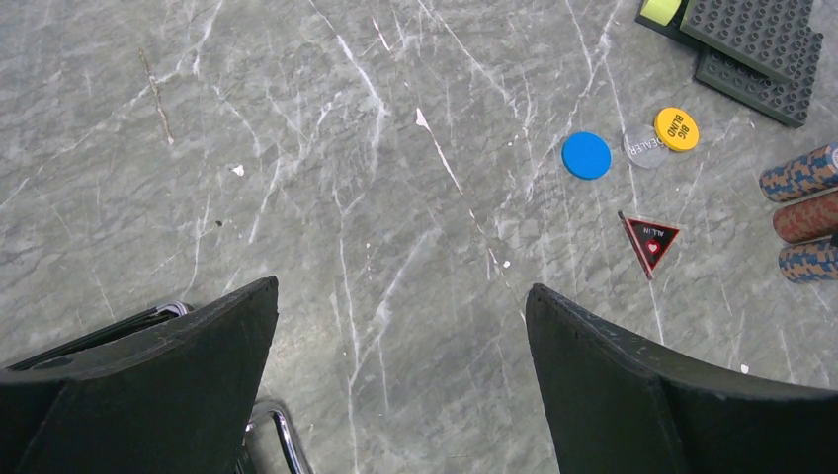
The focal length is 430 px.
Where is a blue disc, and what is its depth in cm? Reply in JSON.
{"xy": [586, 153], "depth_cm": 42.7}
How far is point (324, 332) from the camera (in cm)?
36.1
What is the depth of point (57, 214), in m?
0.359
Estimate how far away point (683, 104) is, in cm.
46.1
